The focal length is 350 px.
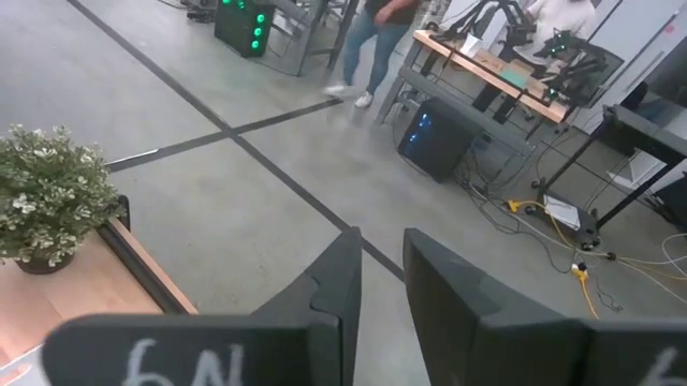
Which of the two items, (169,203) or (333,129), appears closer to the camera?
(169,203)

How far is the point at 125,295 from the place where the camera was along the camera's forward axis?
525mm

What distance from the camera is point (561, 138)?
4397 mm

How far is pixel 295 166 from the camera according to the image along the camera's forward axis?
2329mm

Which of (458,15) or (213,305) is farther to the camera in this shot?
(458,15)

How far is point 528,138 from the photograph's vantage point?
8.474 feet

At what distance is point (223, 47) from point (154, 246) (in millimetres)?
2342

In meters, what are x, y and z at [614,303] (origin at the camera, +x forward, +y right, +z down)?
(2.431, 1.928, 0.802)

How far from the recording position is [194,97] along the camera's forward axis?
8.248 ft

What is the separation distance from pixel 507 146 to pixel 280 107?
1.80 meters

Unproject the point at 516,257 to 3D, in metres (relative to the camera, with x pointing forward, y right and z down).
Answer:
(2.422, 1.228, 0.471)

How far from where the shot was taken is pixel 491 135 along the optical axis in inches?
103.06

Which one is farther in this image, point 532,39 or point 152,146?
point 532,39

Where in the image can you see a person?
[381, 44]

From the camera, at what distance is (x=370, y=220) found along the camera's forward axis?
219.1 cm

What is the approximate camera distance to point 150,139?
2.06m

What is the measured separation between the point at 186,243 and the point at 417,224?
1.41 m

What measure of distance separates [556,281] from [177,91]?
2.99 metres
